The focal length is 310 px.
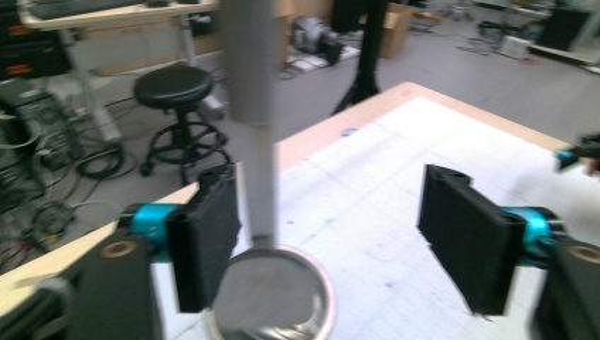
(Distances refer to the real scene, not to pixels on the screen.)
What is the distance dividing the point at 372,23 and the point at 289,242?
131.0 cm

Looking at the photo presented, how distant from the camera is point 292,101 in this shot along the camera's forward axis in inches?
79.88

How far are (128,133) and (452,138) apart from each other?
164.4cm

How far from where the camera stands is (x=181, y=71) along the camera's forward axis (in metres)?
1.29

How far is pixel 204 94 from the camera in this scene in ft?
3.95

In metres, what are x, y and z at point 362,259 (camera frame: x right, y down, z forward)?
(0.083, 0.118, 0.397)

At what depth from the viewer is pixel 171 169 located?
1472 mm

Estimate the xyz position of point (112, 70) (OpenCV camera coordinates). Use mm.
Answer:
(-1346, -711, 2195)

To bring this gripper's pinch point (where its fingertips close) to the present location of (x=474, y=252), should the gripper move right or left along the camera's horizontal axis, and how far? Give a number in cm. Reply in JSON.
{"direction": "right", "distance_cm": 3.4}

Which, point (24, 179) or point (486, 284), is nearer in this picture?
point (486, 284)

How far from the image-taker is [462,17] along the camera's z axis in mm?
3945

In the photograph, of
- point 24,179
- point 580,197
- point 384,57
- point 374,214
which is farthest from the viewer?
point 384,57

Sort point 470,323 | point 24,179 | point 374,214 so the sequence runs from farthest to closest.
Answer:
point 24,179 → point 374,214 → point 470,323

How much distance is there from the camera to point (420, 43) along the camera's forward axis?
3.10m

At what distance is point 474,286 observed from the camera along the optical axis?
7.7 centimetres

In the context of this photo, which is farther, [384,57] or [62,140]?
[384,57]

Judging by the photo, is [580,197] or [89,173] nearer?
[580,197]

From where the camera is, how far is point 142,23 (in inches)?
64.05

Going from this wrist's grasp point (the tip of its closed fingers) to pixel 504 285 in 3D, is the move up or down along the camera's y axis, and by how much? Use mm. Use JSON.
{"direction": "down", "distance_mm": 21}

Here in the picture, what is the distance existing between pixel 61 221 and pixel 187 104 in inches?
26.48

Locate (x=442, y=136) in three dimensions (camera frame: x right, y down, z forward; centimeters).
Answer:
(29.8, -6.6, 63.4)

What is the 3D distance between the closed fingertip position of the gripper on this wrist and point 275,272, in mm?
279

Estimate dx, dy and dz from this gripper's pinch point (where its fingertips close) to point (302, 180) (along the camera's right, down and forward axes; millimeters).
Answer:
(-5, 13, 397)

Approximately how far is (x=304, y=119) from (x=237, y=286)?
1.58 m

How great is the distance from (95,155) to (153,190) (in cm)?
39.3

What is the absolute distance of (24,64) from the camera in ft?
6.78

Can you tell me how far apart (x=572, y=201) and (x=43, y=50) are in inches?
110.74
